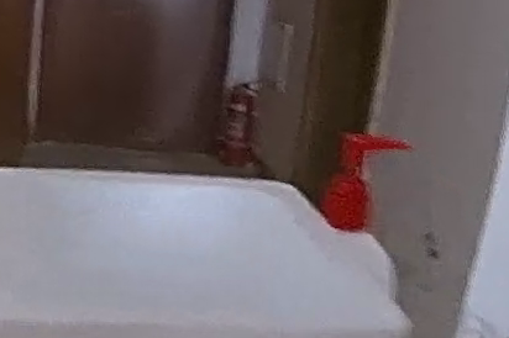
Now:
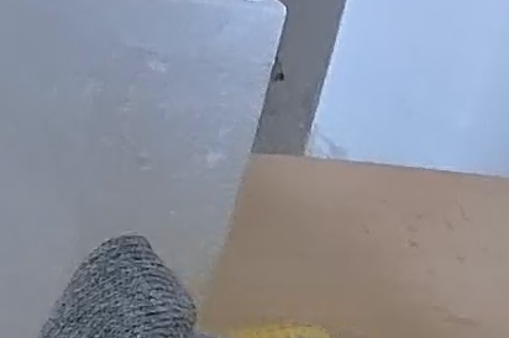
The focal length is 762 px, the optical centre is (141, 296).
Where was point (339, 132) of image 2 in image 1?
[490, 310]
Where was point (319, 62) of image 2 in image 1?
[470, 241]
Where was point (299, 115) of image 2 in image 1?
[452, 294]
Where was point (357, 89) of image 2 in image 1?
[507, 266]
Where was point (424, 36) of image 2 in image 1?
out of view
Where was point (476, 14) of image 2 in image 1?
out of view
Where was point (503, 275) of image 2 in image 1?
out of view
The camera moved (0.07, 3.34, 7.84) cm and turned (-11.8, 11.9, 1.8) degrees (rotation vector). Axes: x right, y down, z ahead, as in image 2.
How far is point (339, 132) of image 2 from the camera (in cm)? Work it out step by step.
In image 1: (490, 310)
Lens distortion: too large to triangulate
Depth ≈ 171.5 cm
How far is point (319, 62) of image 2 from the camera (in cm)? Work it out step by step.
In image 1: (470, 241)
Lens distortion: too large to triangulate
Depth ≈ 164.7 cm
